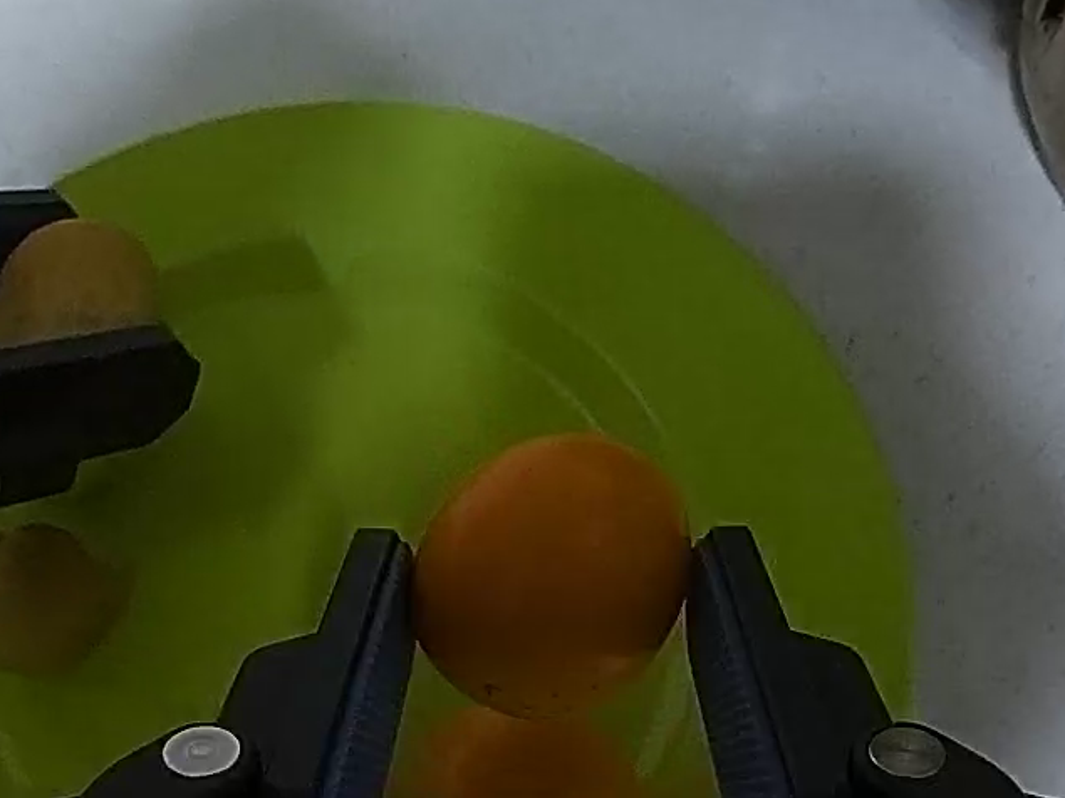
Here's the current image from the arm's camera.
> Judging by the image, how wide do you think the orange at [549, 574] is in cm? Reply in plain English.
Probably around 3.4 cm.
